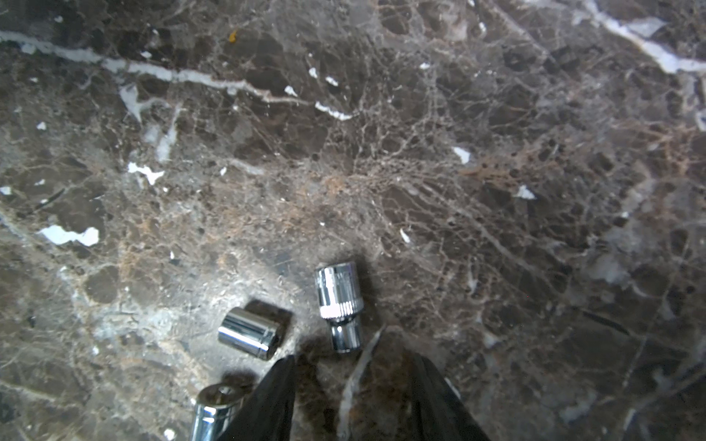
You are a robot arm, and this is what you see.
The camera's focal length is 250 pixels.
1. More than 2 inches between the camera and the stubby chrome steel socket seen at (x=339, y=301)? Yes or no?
yes
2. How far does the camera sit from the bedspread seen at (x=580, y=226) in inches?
not in the image
